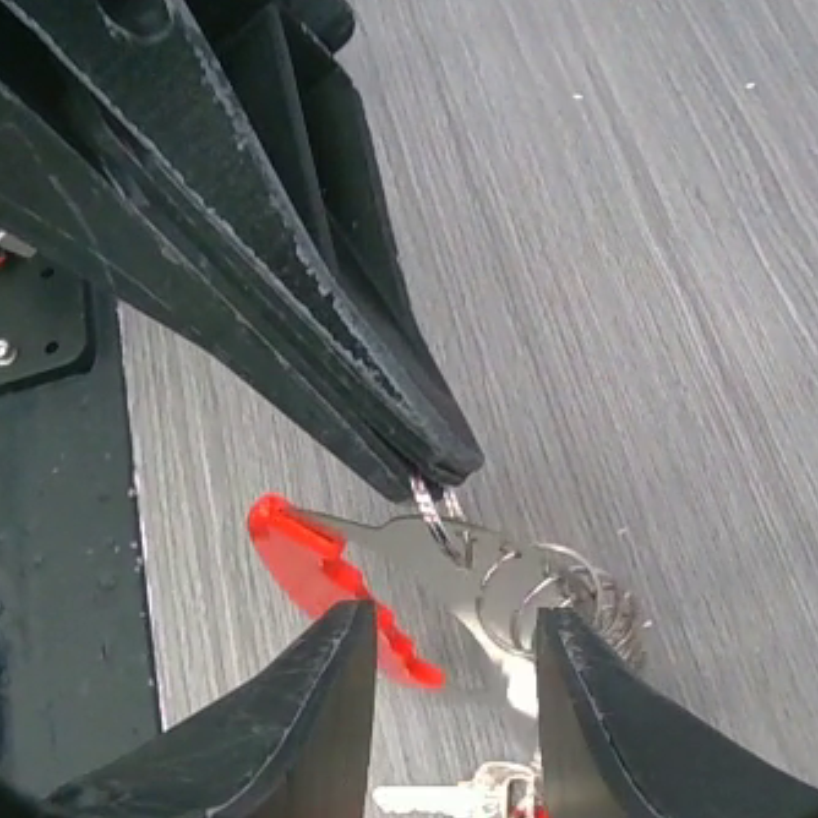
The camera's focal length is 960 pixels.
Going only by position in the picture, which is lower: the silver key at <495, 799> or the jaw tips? The silver key at <495, 799>.
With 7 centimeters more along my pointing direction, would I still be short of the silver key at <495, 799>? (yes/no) No.
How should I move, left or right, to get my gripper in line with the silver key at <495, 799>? Right.
